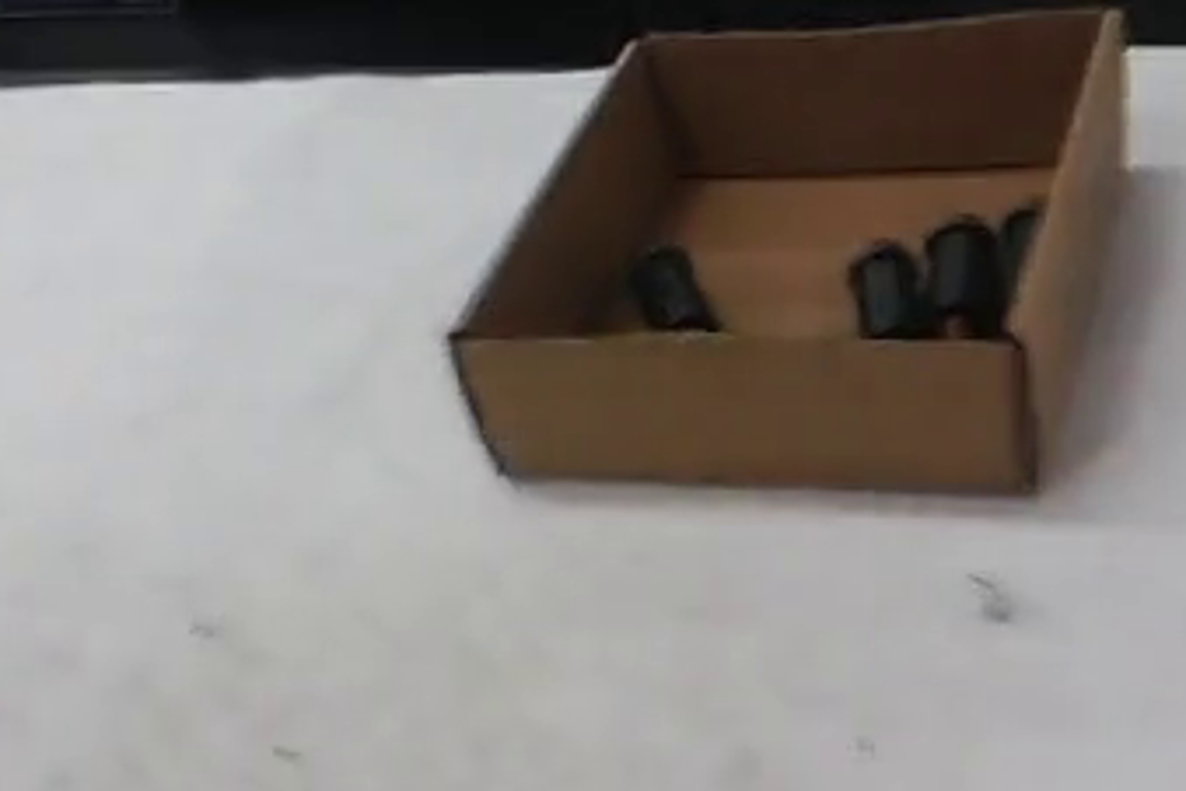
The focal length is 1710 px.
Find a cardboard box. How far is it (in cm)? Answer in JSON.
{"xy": [771, 152], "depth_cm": 56.0}
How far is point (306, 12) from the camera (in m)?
0.771
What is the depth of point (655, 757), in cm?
39.0
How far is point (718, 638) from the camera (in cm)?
41.2
